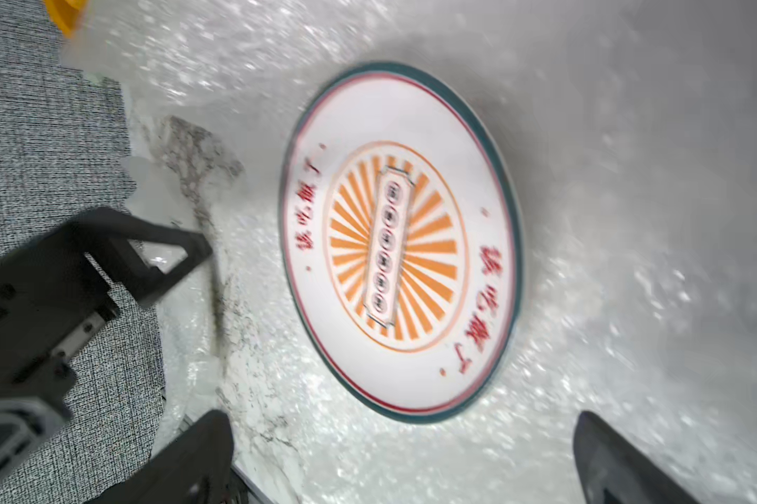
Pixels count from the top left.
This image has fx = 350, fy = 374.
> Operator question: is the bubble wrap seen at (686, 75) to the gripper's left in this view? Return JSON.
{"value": false}
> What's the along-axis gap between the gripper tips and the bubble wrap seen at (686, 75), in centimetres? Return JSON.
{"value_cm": 5.8}
